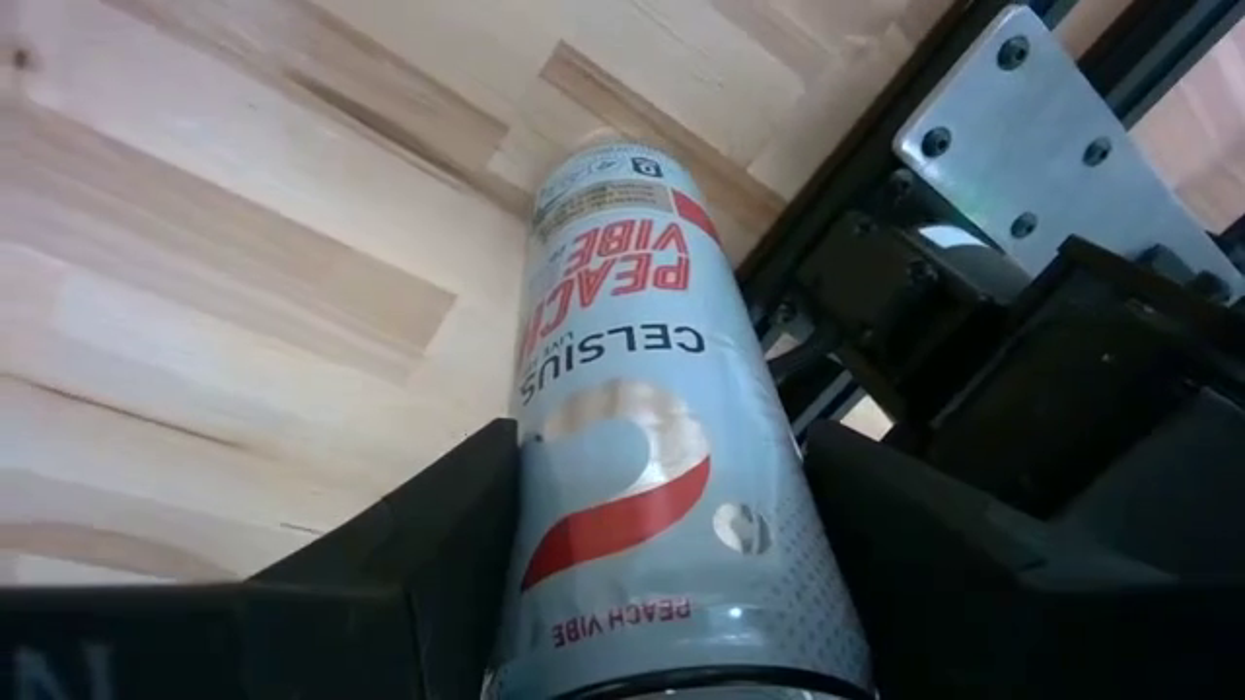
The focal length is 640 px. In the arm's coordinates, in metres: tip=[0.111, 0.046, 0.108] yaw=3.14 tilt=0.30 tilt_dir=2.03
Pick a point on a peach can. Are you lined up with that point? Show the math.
Peach can: pixel (613, 292)
Where the gripper would land: (679, 451)
Offset right in the image ≈ -0.007 m
Offset up in the image ≈ 0.014 m
Image right, in the arm's axes = (cos(yaw), sin(yaw)) = (cos(3.14), sin(3.14)) = (-1.000, 0.002)
Image up, in the arm's axes = (-sin(yaw), cos(yaw)) = (-0.002, -1.000)
Move = offset right * image right + offset up * image up = -0.007 * (-1.000, 0.002) + 0.014 * (-0.002, -1.000) = (0.007, -0.014) m
Target = tip + move = (0.111, 0.046) + (0.007, -0.014) = (0.118, 0.032) m
Distance to move = sqrt(0.007^2 + (-0.014)^2) = 0.016 m
Lined up (within 0.02 m)? 0.016 < 0.02, so yes
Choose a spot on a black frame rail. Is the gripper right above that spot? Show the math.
Black frame rail: pixel (854, 214)
Where the gripper would land: (679, 451)
Offset right in the image ≈ 0.076 m
Offset up in the image ≈ -0.003 m
Image right, in the arm's axes = (cos(yaw), sin(yaw)) = (cos(3.14), sin(3.14)) = (-1.000, 0.002)
Image up, in the arm's axes = (-sin(yaw), cos(yaw)) = (-0.002, -1.000)
Move = offset right * image right + offset up * image up = 0.076 * (-1.000, 0.002) + (-0.003) * (-0.002, -1.000) = (-0.076, 0.003) m
Target = tip + move = (0.111, 0.046) + (-0.076, 0.003) = (0.035, 0.049) m
Distance to move = sqrt((-0.076)^2 + 0.003^2) = 0.076 m
Lined up (within 0.02 m)? 0.076 >= 0.02, so no
